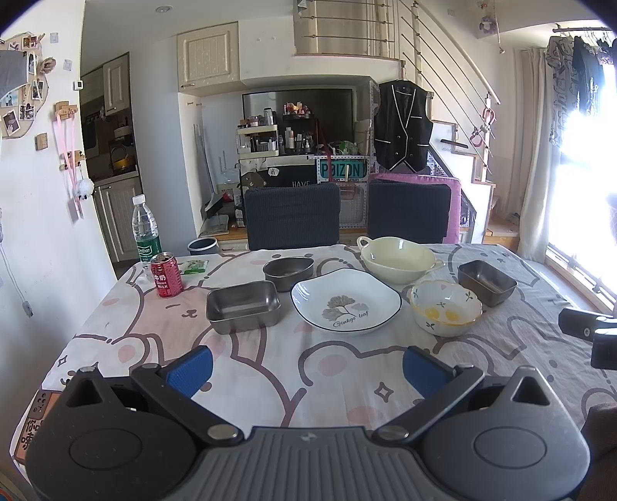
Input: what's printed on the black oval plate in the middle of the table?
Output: plate is white, with a grey plant-like print
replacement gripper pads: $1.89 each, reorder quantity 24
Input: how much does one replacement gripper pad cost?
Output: $1.89 each
Input: what is distance between the surface at [358, 285] and the white leaf plate at [346, 301]
Measure in cm. Digits only.
Output: 5.3
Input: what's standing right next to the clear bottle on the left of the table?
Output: A red drink can is standing next to the bottle.
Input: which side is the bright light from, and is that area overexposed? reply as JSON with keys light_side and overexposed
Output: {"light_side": "right", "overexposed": true}
Input: Tell me the distance between the camera and the white leaf plate at [346, 301]. Measure in cm. Digits only.
Output: 58.8
